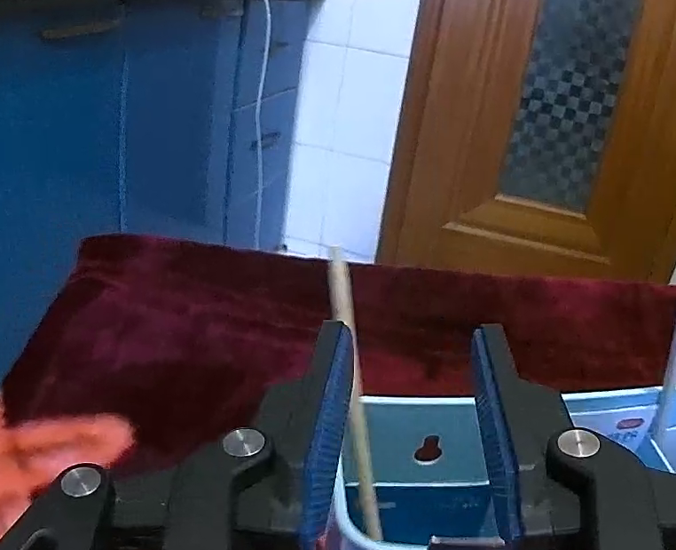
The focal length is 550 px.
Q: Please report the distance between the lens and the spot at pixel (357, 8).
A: The depth is 131.1 centimetres.
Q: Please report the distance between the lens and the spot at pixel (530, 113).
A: The depth is 129.4 centimetres.
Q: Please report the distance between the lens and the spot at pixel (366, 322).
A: The depth is 39.1 centimetres.
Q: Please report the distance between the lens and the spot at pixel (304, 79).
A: The depth is 144.0 centimetres.
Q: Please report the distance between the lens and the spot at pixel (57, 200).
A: The depth is 67.5 centimetres.
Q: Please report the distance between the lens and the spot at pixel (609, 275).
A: The depth is 141.7 centimetres.
